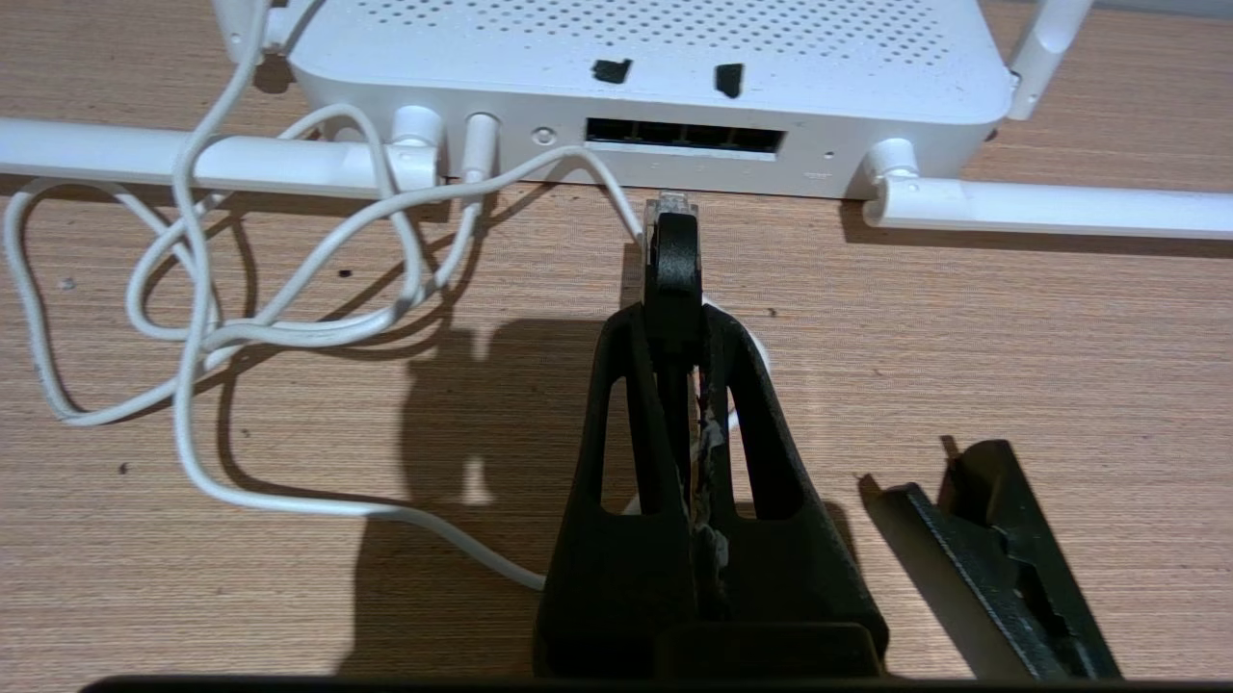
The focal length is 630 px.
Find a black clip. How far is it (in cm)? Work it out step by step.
Location: (974, 545)
Edge pixels: (931, 607), (1058, 545)
Apparent span = sqrt((1058 - 931)^2 + (607 - 545)^2) = 141 px
Actual span ≈ 2.9 cm
Depth = focal length * actual span / apparent span = 630 * 2.9 / 141 = 13.0 cm
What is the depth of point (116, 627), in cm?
12.4
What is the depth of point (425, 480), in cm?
14.2
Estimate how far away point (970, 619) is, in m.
0.13
